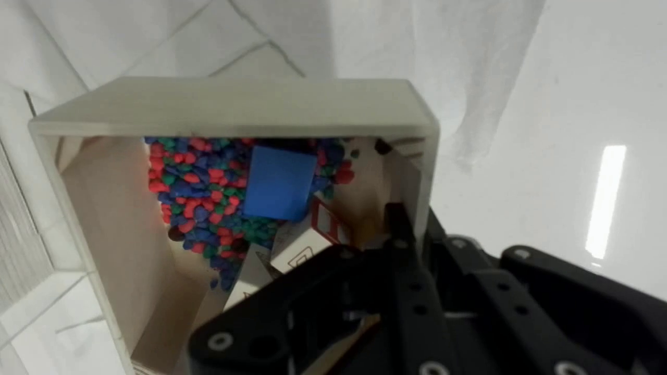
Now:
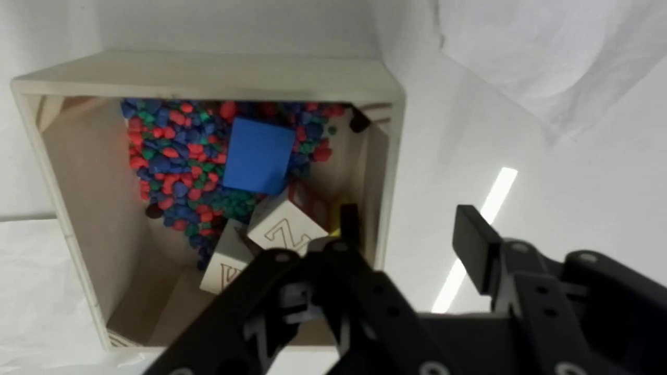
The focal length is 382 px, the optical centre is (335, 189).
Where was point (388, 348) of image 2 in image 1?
on the gripper
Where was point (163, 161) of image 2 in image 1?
moved
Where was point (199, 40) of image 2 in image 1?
hidden
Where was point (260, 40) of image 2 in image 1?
hidden
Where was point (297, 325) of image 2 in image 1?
on the gripper
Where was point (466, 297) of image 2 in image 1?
hidden
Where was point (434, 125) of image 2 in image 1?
hidden
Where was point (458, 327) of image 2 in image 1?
on the gripper
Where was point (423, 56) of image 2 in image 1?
hidden
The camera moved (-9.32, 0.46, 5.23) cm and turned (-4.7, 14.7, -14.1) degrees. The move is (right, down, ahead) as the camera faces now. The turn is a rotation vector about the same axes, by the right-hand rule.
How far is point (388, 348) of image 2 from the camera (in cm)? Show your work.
Match in image 1: it moves with the camera, so can't triangulate
Depth by eye ~ 7.4 cm
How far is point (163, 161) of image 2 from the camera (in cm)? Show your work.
Match in image 1: it moved, so can't triangulate
Depth by eye ~ 19.5 cm
